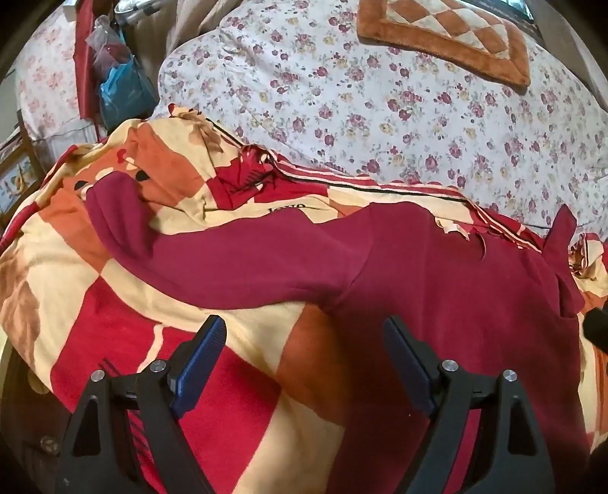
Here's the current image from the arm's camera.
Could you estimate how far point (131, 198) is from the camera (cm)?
about 24.9 centimeters
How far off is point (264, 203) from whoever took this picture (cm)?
about 37.3 centimeters
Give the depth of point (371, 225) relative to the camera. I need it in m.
about 0.284 meters
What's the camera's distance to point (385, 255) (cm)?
about 23.7 centimeters
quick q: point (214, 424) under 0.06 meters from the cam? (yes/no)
no
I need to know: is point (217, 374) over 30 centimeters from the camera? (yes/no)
no
